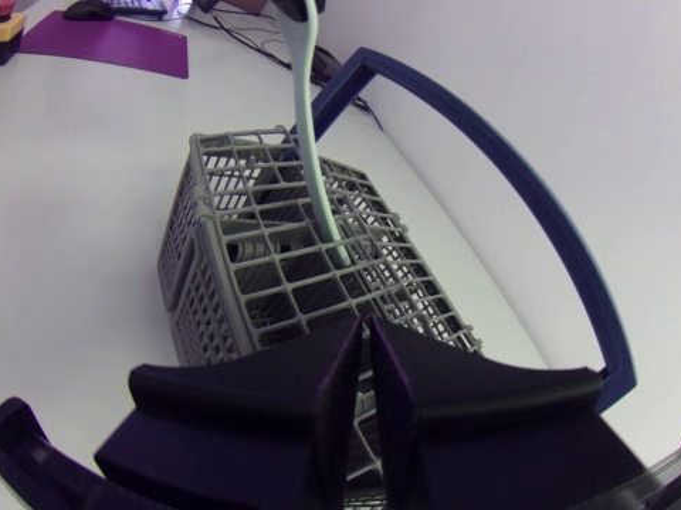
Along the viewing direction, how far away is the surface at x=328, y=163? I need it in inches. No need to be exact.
9 inches
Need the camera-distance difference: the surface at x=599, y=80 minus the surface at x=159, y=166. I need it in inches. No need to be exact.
5 inches
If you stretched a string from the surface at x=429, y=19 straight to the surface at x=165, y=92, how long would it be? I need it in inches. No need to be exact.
30 inches
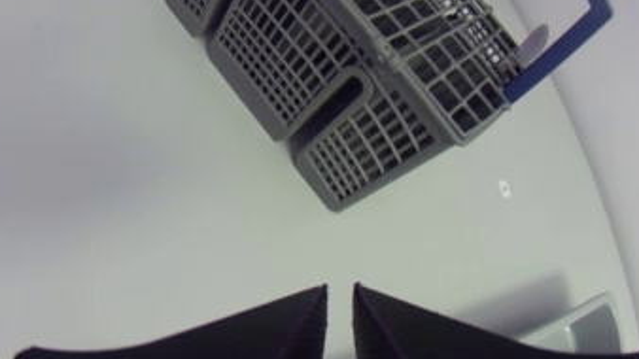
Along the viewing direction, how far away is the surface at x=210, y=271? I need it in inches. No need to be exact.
9 inches
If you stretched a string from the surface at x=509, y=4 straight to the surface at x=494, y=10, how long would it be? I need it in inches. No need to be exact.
3 inches
